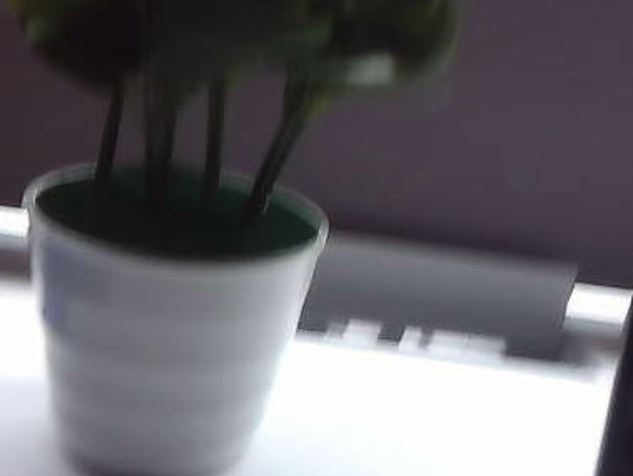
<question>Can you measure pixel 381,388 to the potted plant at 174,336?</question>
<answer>22.7 cm</answer>
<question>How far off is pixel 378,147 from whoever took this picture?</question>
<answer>69.4 cm</answer>
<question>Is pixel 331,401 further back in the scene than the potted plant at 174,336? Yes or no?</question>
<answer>yes</answer>
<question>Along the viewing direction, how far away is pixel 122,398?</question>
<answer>38.3 cm</answer>
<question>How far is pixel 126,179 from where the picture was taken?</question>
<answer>44.7 cm</answer>
